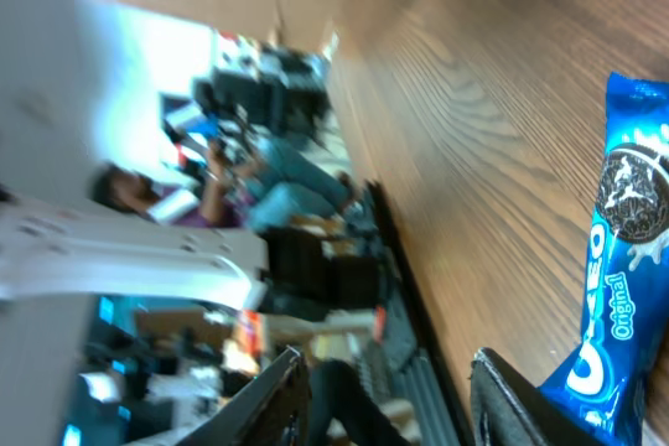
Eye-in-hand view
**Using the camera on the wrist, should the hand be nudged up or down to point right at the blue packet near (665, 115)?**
Up

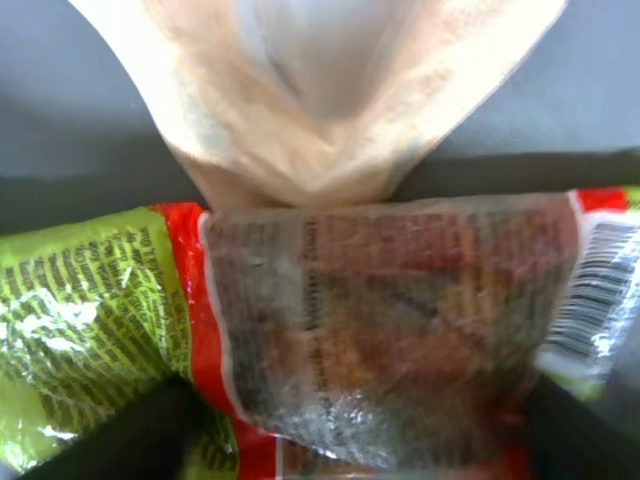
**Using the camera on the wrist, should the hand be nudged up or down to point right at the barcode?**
Up

